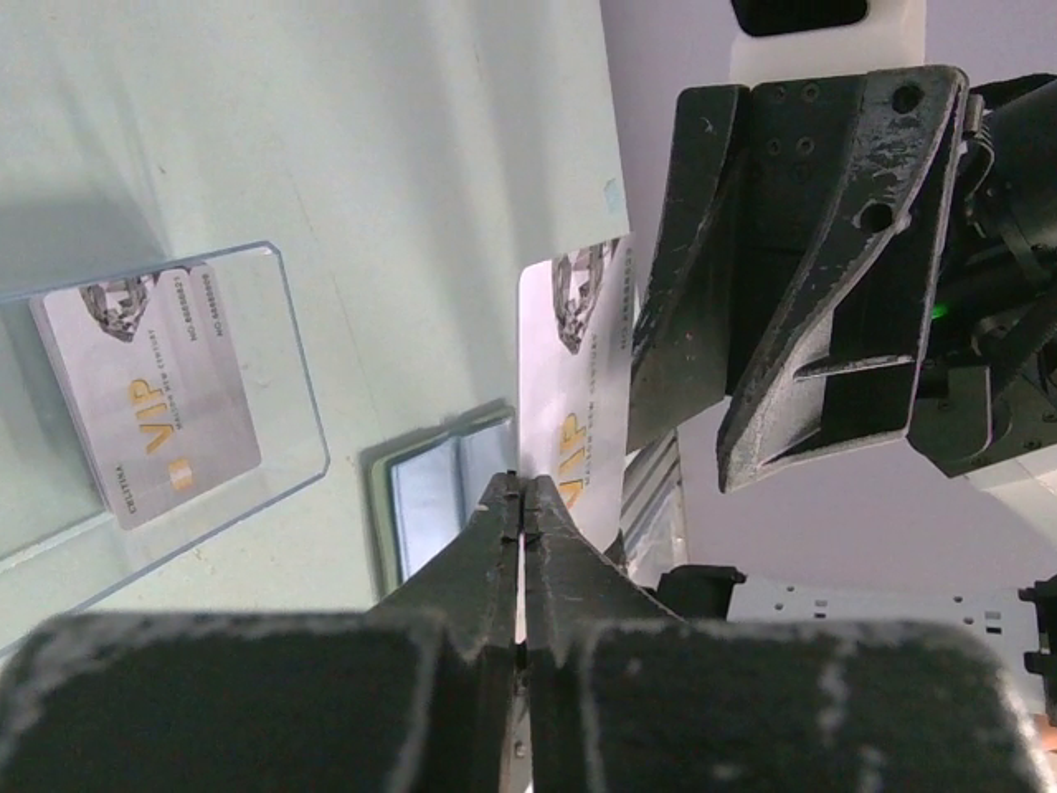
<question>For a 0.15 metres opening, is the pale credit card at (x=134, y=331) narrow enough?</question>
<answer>Yes.</answer>
